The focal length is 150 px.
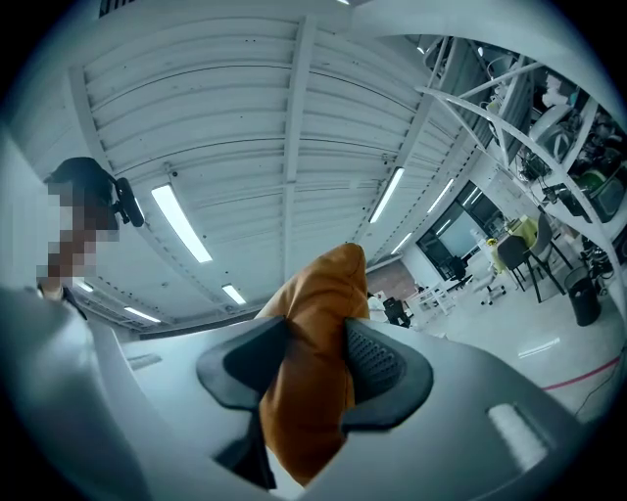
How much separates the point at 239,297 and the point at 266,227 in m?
1.959

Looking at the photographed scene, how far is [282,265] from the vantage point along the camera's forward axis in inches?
139.91

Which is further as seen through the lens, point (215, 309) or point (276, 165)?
point (215, 309)

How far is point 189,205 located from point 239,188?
69.7 cm

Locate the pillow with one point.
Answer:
(312,377)

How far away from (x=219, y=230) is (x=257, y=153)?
1276mm

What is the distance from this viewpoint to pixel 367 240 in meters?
4.423

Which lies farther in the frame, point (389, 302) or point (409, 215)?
point (409, 215)

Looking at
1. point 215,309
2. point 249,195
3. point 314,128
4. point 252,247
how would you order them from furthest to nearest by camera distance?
point 215,309, point 252,247, point 249,195, point 314,128

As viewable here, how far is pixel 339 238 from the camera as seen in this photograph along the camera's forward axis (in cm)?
362.1

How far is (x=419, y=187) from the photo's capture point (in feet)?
10.775

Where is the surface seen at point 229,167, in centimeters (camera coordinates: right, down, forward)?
(-94.6, -87.3, 144.2)

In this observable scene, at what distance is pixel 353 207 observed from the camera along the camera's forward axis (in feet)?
9.517

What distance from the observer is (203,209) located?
65.89 inches

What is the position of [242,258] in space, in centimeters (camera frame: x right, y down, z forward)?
(-139.8, 27.8, 275.9)

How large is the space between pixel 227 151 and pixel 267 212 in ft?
3.425

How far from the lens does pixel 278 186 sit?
1685 mm

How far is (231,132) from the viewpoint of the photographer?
1167mm
